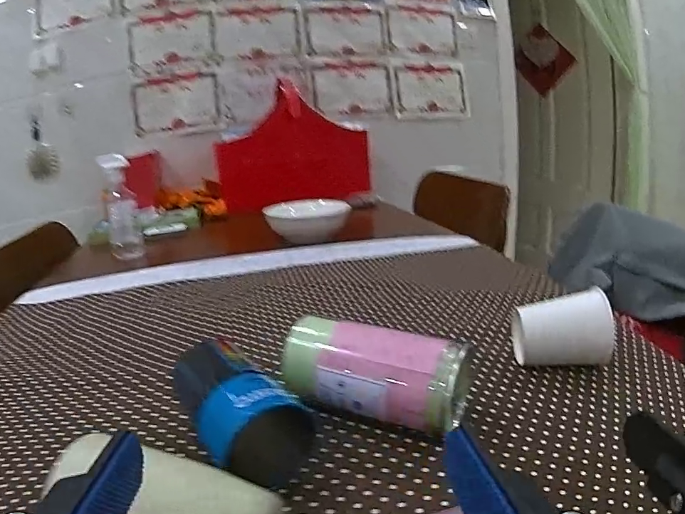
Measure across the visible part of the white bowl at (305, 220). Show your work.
Real span ≈ 14.6 cm
Edge pixels: (270, 225), (346, 217)
Apparent span = √((346 - 270)² + (225 - 217)²) = 76 px
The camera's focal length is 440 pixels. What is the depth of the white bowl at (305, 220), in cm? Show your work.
Depth = focal length · real span / apparent span = 440 · 14.6 / 76 = 84.5 cm
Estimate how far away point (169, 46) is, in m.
1.116
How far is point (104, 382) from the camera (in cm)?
40.8
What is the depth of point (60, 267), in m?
0.850
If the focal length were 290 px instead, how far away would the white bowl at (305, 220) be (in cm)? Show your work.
Depth = focal length · real span / apparent span = 290 · 14.6 / 76 = 55.7 cm
